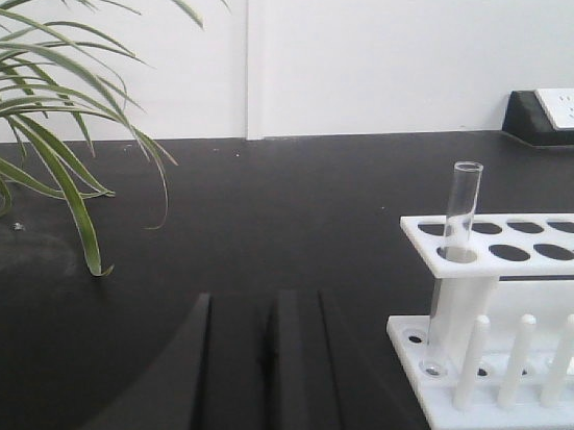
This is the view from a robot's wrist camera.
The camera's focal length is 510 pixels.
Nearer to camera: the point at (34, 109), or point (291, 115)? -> point at (34, 109)
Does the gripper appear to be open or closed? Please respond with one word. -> Closed
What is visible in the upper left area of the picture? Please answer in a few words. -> Long, narrow green plant leaves
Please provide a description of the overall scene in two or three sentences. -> A dark tabletop stands before a pale wall, with a white rack holding a clear tube on the right. Long, narrow green leaves hang into view at the upper left, and part of a black and white object is visible at the upper right. Dark, blurred gripper fingers appear at the bottom of the image.
